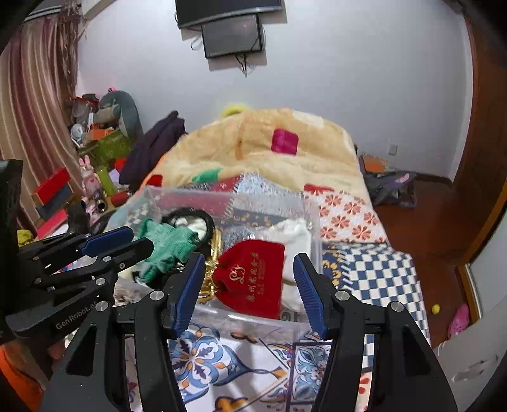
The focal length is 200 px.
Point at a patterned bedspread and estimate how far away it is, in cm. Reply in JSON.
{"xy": [374, 269], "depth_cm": 22.5}
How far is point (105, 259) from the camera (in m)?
0.11
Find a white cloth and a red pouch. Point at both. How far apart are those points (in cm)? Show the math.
White cloth: at (293, 234), depth ≈ 20.0 cm
Red pouch: at (253, 279), depth ≈ 16.2 cm
Gap in the image plane ≈ 5.4 cm
Depth gap = 20.0 − 16.2 = 3.8 cm
Straight-line distance = √(gap in the image plane² + depth gap²) = √(5.4² + 3.8²) = 6.6 cm
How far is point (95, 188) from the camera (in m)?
0.86
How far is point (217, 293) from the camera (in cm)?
16.3
